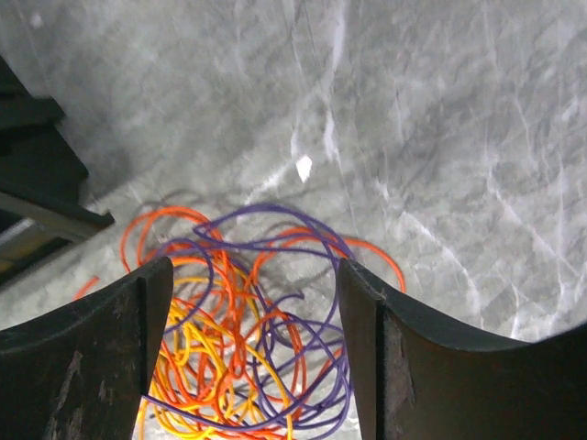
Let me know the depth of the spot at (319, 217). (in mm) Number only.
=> 189
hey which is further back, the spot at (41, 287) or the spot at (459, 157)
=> spot at (41, 287)
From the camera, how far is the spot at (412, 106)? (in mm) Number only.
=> 172
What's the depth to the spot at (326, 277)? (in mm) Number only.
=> 199
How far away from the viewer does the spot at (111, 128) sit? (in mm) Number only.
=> 179
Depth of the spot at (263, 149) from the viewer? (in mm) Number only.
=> 180
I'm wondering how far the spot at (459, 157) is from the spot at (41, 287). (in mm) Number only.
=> 221
